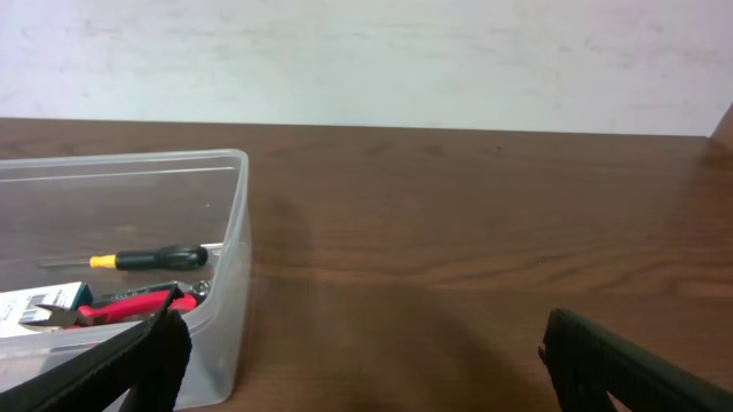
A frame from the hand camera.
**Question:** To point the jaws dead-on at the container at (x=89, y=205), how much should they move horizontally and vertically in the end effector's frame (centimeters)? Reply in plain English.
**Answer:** The alignment correction needed for the container at (x=89, y=205) in the end effector's frame is 24.0 centimeters left and 6.3 centimeters down.

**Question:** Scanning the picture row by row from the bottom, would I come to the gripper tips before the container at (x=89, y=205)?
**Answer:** Yes.

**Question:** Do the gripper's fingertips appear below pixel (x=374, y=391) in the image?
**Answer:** No.

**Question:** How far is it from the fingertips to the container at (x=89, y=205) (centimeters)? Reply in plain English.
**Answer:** Measured from the fingertips, the container is 33.0 centimeters away.

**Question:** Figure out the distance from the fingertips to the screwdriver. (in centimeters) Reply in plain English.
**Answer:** Measured at the fingertips, my distance to the screwdriver is 28.7 centimeters.

